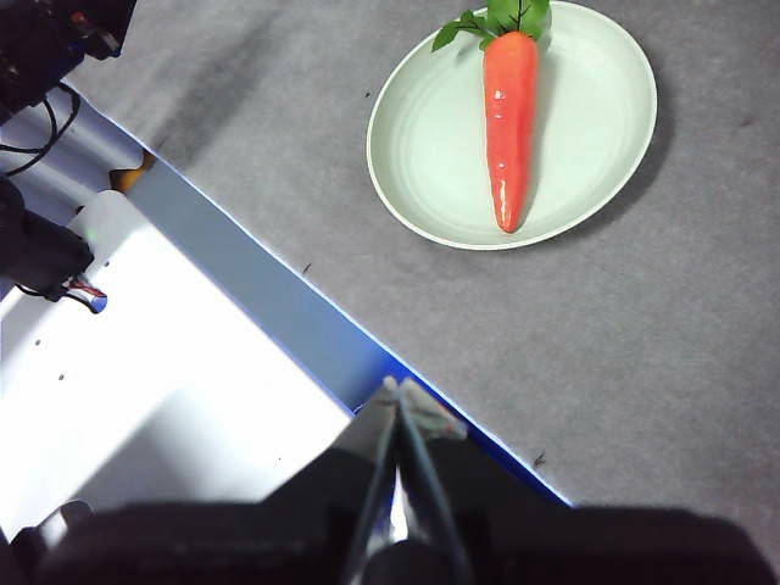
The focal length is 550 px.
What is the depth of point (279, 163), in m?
0.466
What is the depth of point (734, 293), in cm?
31.9
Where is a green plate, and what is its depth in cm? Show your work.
Location: (597, 84)
Opposite edges: (370, 168), (655, 92)
Size in pixels = sqrt((655 - 370)^2 + (168 - 92)^2) = 295 px
Real size ≈ 19.8 cm
Distance = focal length * real size / size in pixels = 550 * 19.8 / 295 = 36.9 cm
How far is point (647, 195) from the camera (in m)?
0.354
